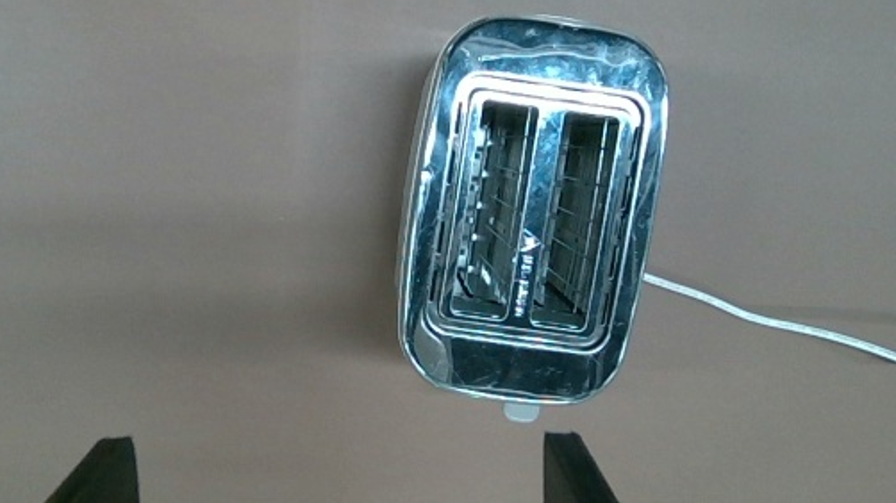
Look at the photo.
Taken left-right from the claw, the toaster is located 10.6 centimetres to the right.
Moving straight along its axis, the tool tip reaches the level of the toaster after 27.7 centimetres.
